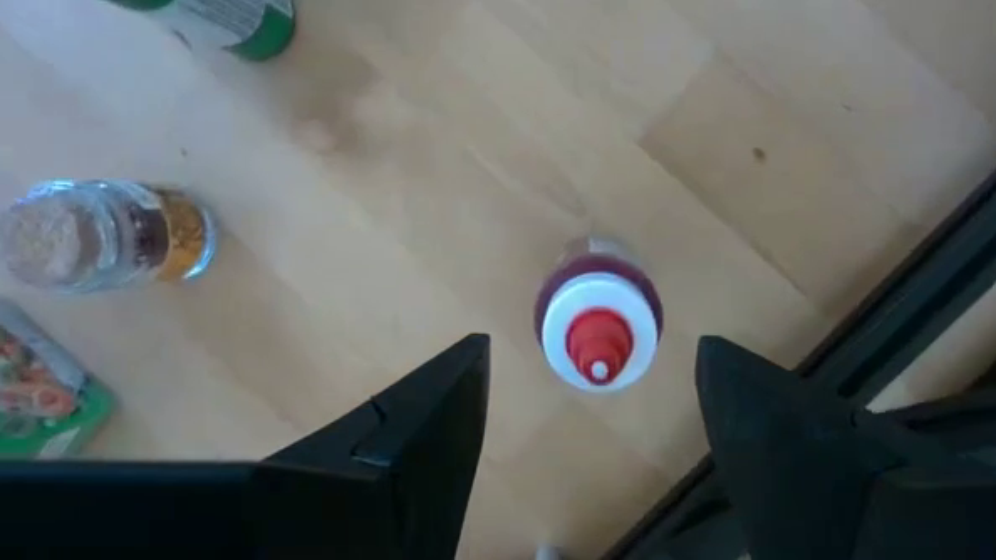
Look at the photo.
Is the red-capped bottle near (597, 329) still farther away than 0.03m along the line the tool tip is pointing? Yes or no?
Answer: No
